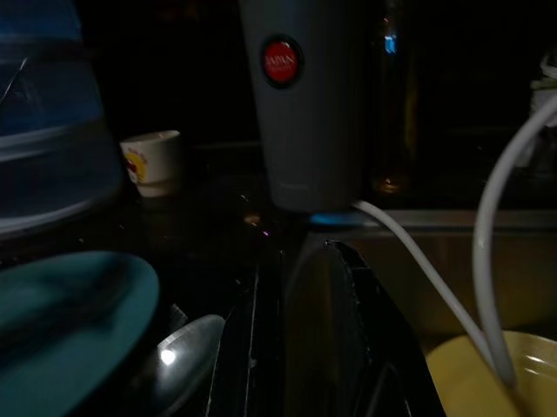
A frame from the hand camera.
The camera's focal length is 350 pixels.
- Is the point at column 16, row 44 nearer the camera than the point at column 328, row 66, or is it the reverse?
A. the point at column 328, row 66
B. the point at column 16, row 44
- A.
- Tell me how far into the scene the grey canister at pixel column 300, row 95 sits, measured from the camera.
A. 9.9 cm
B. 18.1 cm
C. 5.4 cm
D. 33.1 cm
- D.
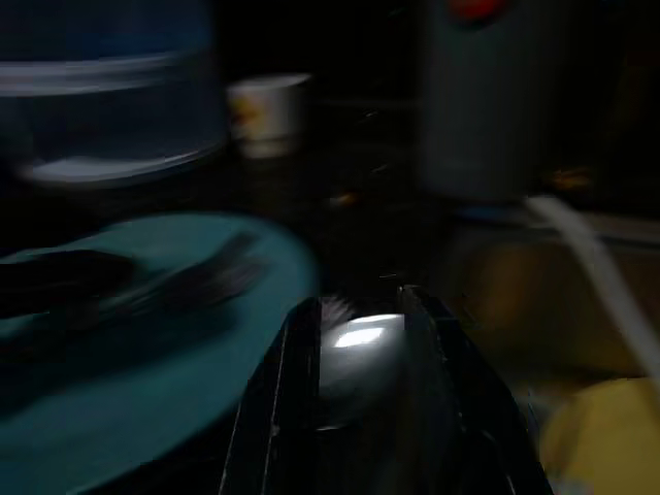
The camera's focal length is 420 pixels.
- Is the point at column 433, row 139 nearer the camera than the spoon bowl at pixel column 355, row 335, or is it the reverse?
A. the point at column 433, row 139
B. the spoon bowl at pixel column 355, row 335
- B.
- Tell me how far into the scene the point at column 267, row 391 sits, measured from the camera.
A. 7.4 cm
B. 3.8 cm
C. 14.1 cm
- A.
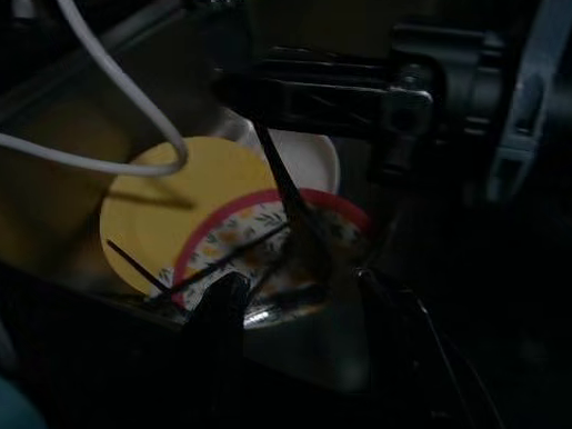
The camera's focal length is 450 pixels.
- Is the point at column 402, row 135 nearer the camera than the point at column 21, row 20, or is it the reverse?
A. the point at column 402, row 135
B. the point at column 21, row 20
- A.
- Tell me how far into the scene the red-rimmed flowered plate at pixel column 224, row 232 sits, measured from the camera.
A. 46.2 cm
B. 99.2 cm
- A.
